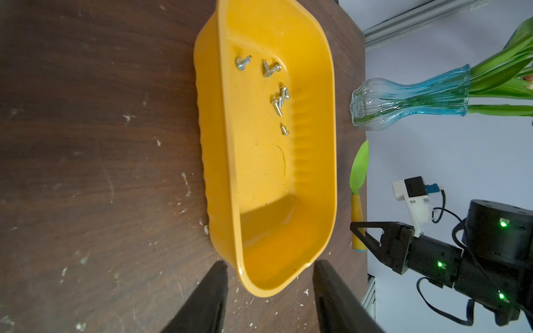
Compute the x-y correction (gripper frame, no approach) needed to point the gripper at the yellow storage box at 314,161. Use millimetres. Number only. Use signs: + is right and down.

[64, 24]

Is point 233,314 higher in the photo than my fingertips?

no

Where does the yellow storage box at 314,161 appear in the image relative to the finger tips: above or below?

above

